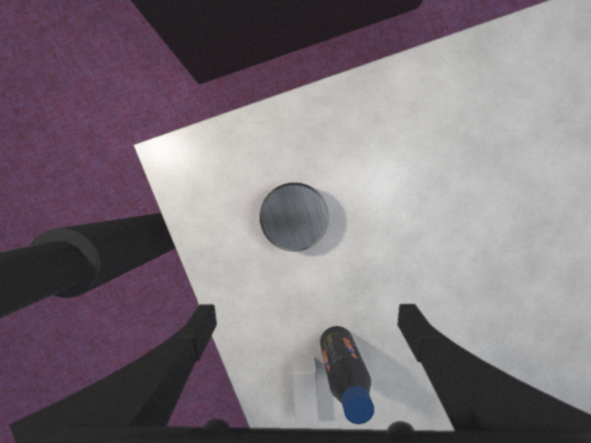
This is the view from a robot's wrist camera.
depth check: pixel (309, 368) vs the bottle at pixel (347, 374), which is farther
pixel (309, 368)

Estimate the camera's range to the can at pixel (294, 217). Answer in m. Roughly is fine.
0.30m

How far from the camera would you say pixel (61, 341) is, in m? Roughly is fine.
1.02m

